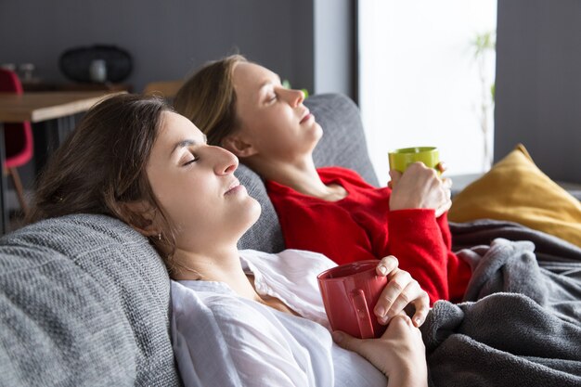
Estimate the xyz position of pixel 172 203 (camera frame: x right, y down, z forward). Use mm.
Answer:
(-168, 15, 1205)

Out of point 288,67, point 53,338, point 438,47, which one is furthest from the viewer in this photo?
point 288,67

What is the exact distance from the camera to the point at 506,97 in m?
3.03

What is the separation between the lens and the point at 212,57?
5.73 meters

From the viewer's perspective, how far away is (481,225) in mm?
2152

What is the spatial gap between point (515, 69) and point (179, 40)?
10.7ft

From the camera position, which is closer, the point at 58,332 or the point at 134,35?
the point at 58,332

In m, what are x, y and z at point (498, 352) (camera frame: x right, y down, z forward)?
(0.32, 0.24, 1.28)

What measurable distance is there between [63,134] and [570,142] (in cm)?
277

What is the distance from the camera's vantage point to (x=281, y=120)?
6.24 ft

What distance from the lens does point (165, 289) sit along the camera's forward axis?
1.10 meters

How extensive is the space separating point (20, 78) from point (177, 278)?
199 inches

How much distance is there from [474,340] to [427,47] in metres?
3.27

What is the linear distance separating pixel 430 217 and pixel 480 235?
486 mm

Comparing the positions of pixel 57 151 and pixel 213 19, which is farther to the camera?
pixel 213 19

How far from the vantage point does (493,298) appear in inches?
54.7

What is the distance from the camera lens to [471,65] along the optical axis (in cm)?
425

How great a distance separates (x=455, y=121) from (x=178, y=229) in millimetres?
3340

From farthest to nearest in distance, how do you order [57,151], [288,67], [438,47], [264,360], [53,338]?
[288,67] → [438,47] → [57,151] → [264,360] → [53,338]

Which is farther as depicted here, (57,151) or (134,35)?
(134,35)

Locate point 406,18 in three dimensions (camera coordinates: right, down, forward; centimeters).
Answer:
(62, -95, 457)

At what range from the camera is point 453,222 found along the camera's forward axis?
90.7 inches

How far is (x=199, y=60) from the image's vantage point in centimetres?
573
